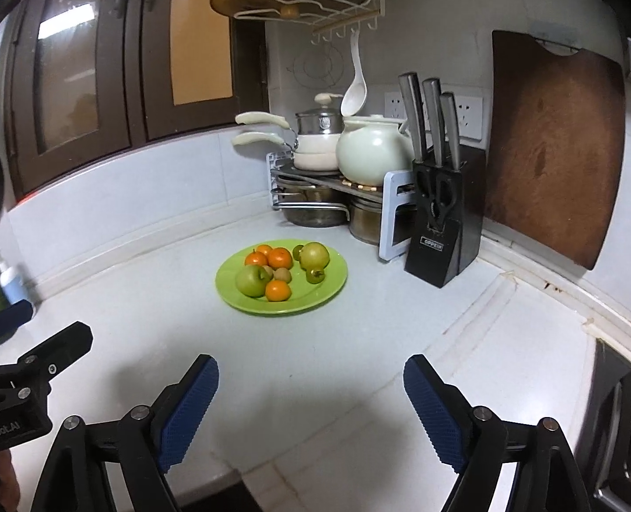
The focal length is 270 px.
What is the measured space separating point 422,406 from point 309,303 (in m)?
0.29

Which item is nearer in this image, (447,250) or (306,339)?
(306,339)

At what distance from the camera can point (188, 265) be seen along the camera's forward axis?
515 millimetres

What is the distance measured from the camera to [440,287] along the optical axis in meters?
0.42

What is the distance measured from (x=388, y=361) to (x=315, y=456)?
144 mm

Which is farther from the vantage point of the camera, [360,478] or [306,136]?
[306,136]

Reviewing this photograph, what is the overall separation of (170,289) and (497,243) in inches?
25.75

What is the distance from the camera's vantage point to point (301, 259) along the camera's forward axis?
1.476 feet

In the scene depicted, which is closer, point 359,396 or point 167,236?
point 359,396

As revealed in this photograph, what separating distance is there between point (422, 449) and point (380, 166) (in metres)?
0.42

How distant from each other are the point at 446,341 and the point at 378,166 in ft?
0.98

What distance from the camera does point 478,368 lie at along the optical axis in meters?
0.27

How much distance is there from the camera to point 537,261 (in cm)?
40.8

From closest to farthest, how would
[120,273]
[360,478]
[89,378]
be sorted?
[360,478] → [89,378] → [120,273]

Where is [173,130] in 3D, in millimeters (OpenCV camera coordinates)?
(-363, -335, 579)

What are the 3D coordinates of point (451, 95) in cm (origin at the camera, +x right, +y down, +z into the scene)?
(16.1, -19.5, 25.0)

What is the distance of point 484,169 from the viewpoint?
1.265ft

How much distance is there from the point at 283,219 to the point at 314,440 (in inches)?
22.26

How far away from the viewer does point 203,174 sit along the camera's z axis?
2.044 ft

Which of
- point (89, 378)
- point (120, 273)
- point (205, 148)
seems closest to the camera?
point (89, 378)

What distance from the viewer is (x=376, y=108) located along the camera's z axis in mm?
606

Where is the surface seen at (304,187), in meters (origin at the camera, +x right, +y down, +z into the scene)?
(-0.023, -0.152, 0.590)

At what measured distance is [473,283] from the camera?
1.413 feet
